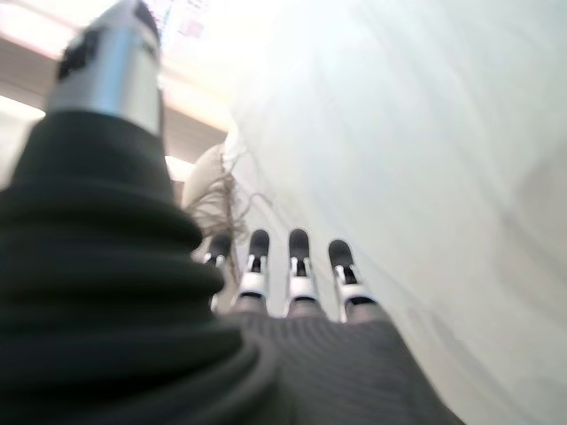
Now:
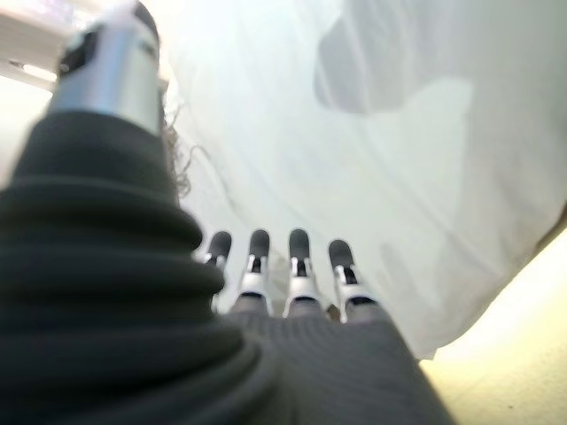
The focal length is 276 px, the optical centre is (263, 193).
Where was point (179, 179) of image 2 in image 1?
[236, 224]
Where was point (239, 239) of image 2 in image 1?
hidden
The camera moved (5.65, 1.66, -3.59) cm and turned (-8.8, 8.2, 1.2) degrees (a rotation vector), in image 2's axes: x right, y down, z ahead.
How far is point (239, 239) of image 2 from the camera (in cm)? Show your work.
In image 1: hidden, so can't triangulate
Estimated depth ≈ 58.7 cm
